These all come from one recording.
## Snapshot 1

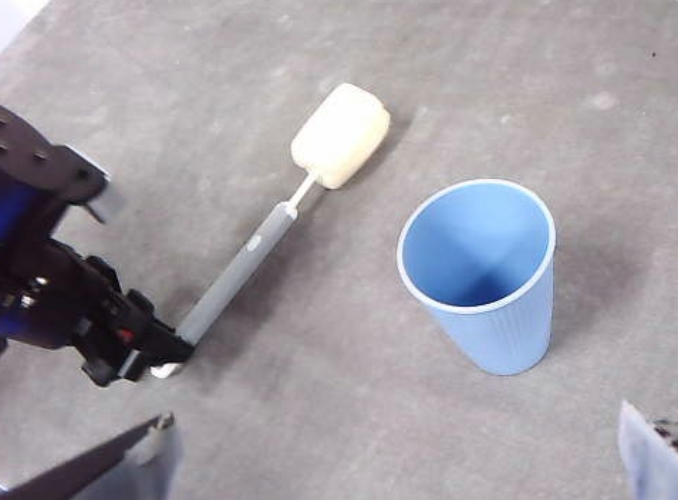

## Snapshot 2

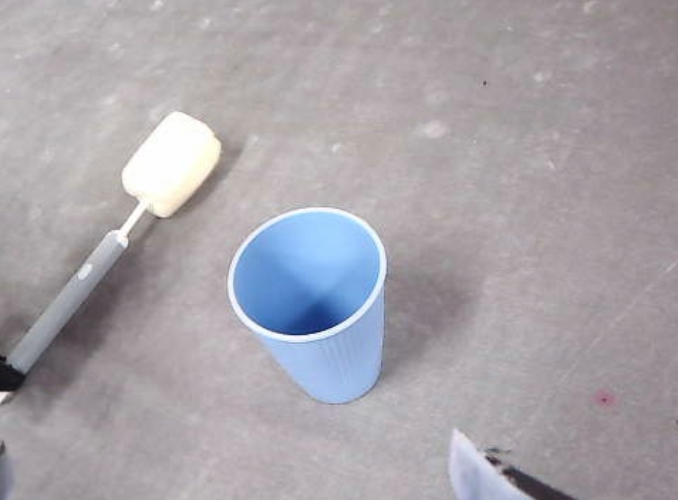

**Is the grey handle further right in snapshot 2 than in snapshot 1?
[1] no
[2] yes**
1

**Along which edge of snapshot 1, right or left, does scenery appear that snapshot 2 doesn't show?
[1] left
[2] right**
1

